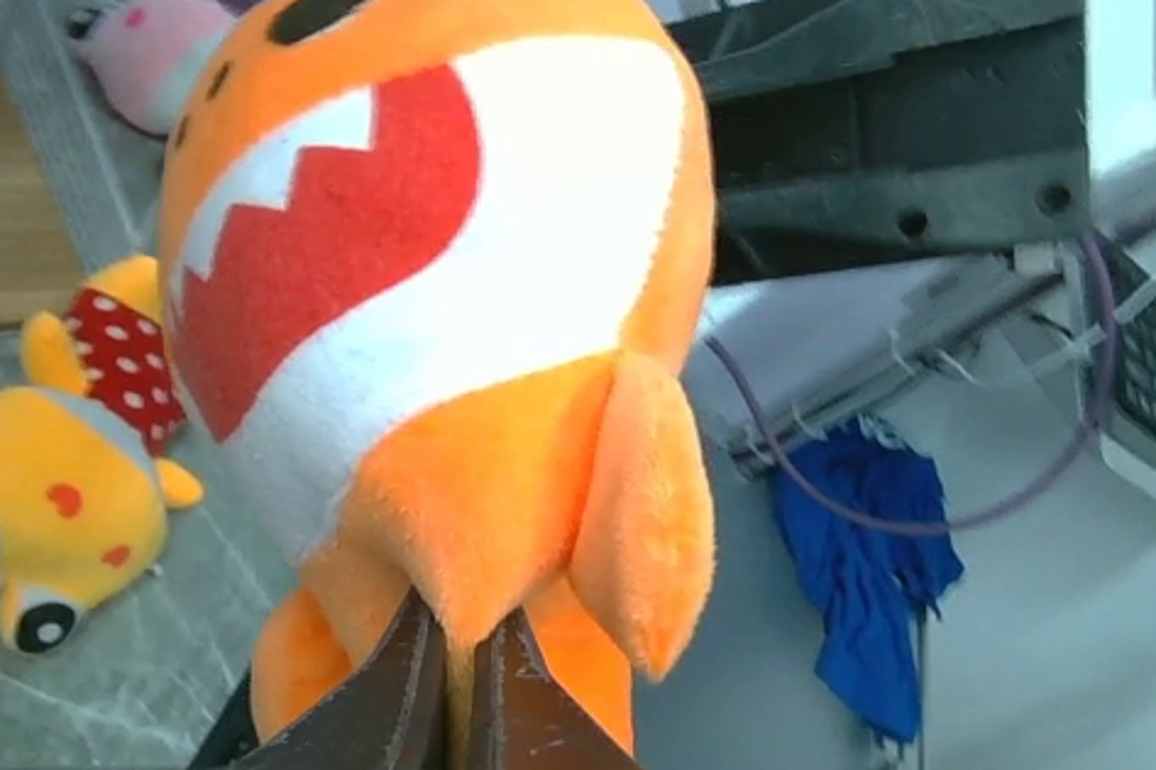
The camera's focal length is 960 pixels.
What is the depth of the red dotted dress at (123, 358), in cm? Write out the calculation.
Physical size ≈ 9.0 cm
Opposite edges: (102, 293), (154, 456)
Apparent size = √((154 − 102)² + (456 − 293)²) = 171 px
Distance = focal length × physical size / apparent size = 960 × 9.0 / 171 = 50.5 cm
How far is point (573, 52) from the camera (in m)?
0.14
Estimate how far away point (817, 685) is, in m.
0.85
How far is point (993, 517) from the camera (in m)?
1.02
